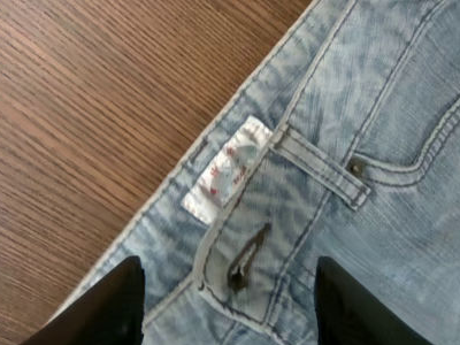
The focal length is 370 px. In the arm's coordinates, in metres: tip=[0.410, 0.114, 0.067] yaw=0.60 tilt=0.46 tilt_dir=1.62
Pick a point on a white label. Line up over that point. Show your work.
White label: pixel (213, 190)
Going straight down, the gripper lands at: (187, 205)
Gap right in the picture ≈ 0.011 m
Gap up in the picture ≈ 0.007 m
Picture right, in the arm's axes = (cos(yaw), sin(yaw)) = (cos(0.60), sin(0.60)) = (0.825, 0.565)
Picture up, in the arm's axes = (-sin(yaw), cos(yaw)) = (-0.565, 0.825)
Move = gap right × picture right + gap up × picture up = 0.011 × (0.825, 0.565) + 0.007 × (-0.565, 0.825) = (0.005, 0.012) m
Goal = tip + move = (0.410, 0.114) + (0.005, 0.012) = (0.415, 0.126) m
Length of the move = √(0.005² + 0.012²) = 0.013 m
Lined up before the move (within 0.02 m)? 0.013 < 0.02, so yes
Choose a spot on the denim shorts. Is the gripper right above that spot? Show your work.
Denim shorts: pixel (422, 96)
Going straight down, the gripper lands at: (187, 205)
Gap right in the picture ≈ 0.125 m
Gap up in the picture ≈ 0.053 m
Picture right, in the arm's axes = (cos(yaw), sin(yaw)) = (cos(0.60), sin(0.60)) = (0.825, 0.565)
Picture up, in the arm's axes = (-sin(yaw), cos(yaw)) = (-0.565, 0.825)
Move = gap right × picture right + gap up × picture up = 0.125 × (0.825, 0.565) + 0.053 × (-0.565, 0.825) = (0.073, 0.114) m
Goal = tip + move = (0.410, 0.114) + (0.073, 0.114) = (0.483, 0.228) m
Length of the move = √(0.073² + 0.114²) = 0.135 m
Lined up (within 0.02 m)? 0.135 ≥ 0.02, so no
